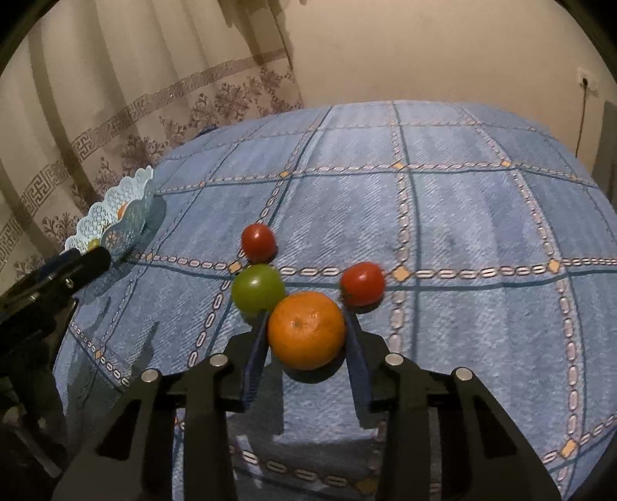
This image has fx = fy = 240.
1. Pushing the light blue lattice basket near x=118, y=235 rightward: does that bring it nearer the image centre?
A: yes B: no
A: yes
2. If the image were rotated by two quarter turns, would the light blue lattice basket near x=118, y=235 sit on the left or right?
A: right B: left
A: right
